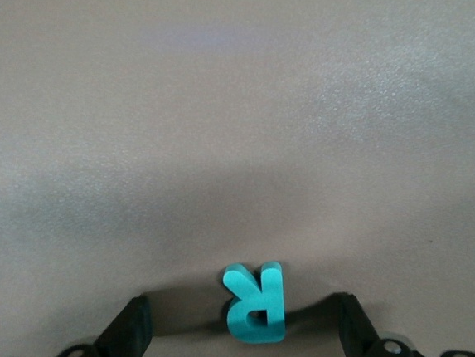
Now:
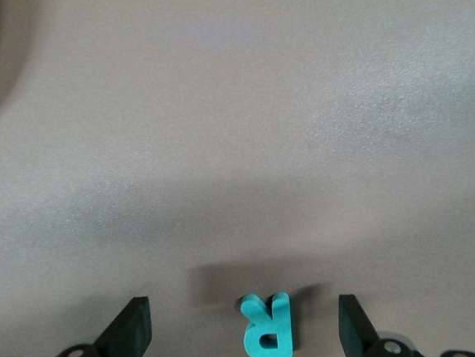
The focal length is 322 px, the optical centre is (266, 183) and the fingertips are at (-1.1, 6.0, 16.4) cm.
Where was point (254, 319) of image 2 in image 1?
[240, 292]
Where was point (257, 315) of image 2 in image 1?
[243, 287]
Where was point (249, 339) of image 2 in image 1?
[234, 317]
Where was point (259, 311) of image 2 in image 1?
[245, 283]
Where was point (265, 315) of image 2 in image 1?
[253, 287]
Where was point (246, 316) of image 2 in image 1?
[230, 289]
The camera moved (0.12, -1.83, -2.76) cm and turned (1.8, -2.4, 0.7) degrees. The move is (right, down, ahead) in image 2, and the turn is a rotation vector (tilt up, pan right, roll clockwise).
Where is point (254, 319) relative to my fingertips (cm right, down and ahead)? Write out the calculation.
Same point in image 1: (240, 292)
Lens distortion: small
With the camera's turn undone = (240, 292) rotated by (-1.8, 2.4, -0.7) degrees = (255, 303)
Shift in y = 303 − 319 = -16 px
Pixels from centre = 303 − 183 = 120 px
Depth = (focal length × move down − pixels from centre × move ahead) ÷ shift = (322 × (-1.83) − 120 × (-2.76)) ÷ (-16) = (-589.26 − (-331.2)) ÷ (-16) = -258.06 ÷ (-16) = 16.1 cm
Right of the camera = (x − centre x) × depth ÷ focal length = (254 − 266) × 16.1 ÷ 322 = -0.6 cm
Down from the camera = (y − centre y) × depth ÷ focal length = (319 − 183) × 16.1 ÷ 322 = 6.8 cm
Offset = (right, down, depth) − fingertips = (-0.6, 6.8, 16.1) − (-1.1, 6.0, 16.4) = (0.5, 0.8, -0.3) cm
Between the fingers? yes
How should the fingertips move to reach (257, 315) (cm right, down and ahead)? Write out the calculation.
Same point in image 1: (243, 287)
Lens distortion: small
With the camera's turn undone = (243, 287) rotated by (-1.8, 2.4, -0.7) degrees = (258, 298)
Shift in y = 298 − 315 = -17 px
Pixels from centre = 298 − 183 = 115 px
Depth = (focal length × move down − pixels from centre × move ahead) ÷ shift = (322 × (-1.83) − 115 × (-2.76)) ÷ (-17) = (-589.26 − (-317.4)) ÷ (-17) = -271.86 ÷ (-17) = 16.0 cm
Right of the camera = (x − centre x) × depth ÷ focal length = (257 − 266) × 16.0 ÷ 322 = -0.4 cm
Down from the camera = (y − centre y) × depth ÷ focal length = (315 − 183) × 16.0 ÷ 322 = 6.6 cm
Offset = (right, down, depth) − fingertips = (-0.4, 6.6, 16.0) − (-1.1, 6.0, 16.4) = (0.7, 0.6, -0.4) cm
Between the fingers? yes
